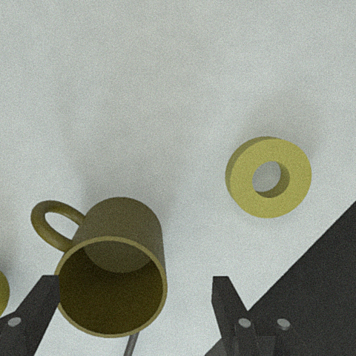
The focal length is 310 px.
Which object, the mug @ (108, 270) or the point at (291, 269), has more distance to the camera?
The point at (291, 269) sits farther back.
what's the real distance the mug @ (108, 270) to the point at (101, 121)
Roughly 139 millimeters in a straight line.
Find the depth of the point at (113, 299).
Somewhere near 255 millimeters.
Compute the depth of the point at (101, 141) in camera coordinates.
I'd say 267 millimeters.
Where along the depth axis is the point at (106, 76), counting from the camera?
About 255 millimeters from the camera.
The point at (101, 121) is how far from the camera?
Looks like 263 millimeters.
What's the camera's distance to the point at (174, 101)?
Roughly 265 millimeters from the viewpoint.
